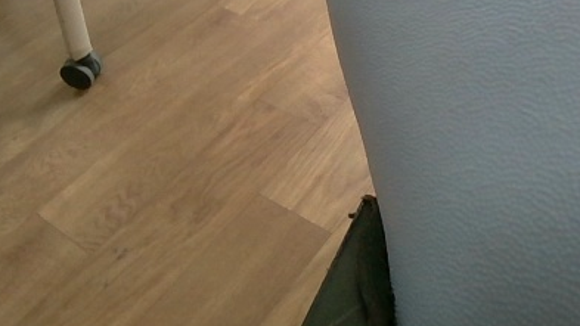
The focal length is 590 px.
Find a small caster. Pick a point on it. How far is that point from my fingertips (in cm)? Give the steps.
Where the fingertips would meet: at (395, 213), depth ≈ 10.2 cm
Small caster: at (80, 74), depth ≈ 85.3 cm
Ahead = object depth − fingertip depth = 85.3 − 10.2 = 75.1 cm
Right of the fingertips ≈ -39.2 cm
Down from the fingertips ≈ -4.4 cm
Total distance = √(ahead² + right² + down²) = √(75.1² + (-39.2)² + (-4.4)²) = 84.8 cm
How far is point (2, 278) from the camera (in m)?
0.661
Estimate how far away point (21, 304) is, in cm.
63.5
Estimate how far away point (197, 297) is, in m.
0.620
